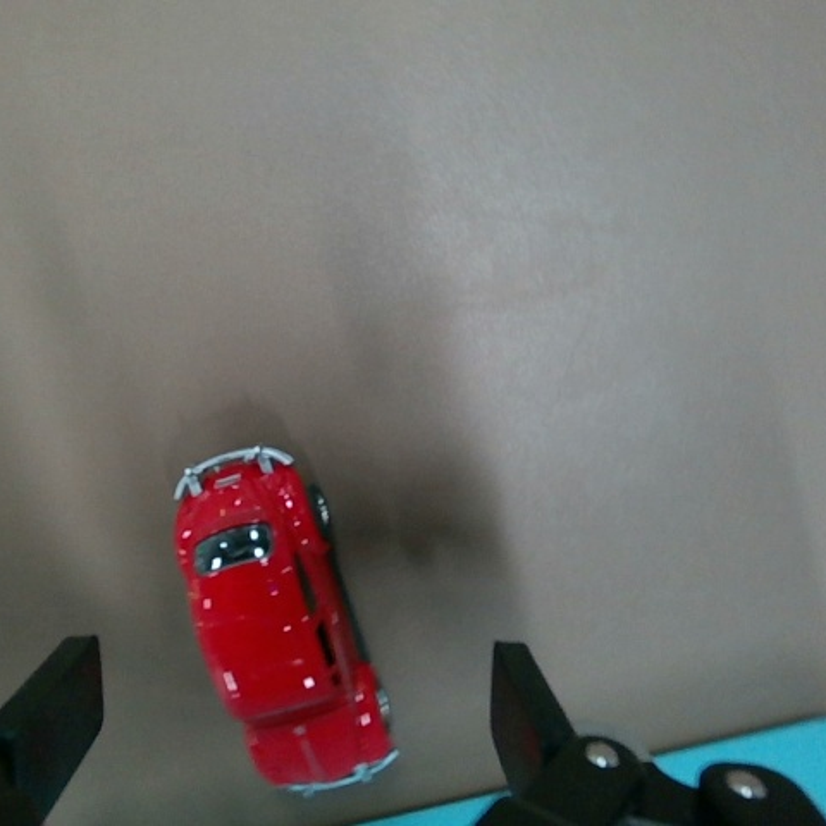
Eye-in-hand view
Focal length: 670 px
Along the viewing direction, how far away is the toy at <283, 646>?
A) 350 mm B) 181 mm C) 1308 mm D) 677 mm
B)
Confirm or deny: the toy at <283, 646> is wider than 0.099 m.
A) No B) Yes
A)
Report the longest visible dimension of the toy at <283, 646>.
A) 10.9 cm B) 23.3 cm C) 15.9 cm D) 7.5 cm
A)
